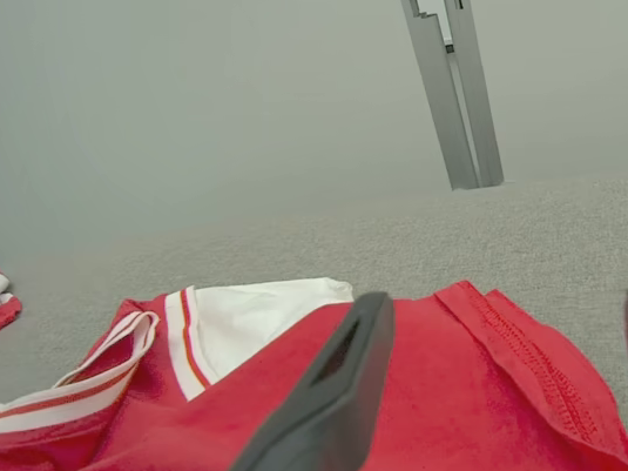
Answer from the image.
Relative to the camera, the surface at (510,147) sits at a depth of 726 mm.
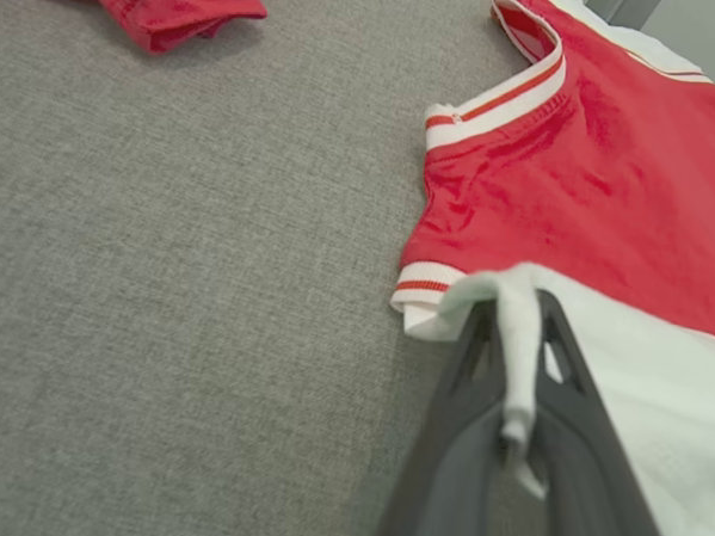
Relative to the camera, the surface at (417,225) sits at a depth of 197 mm.
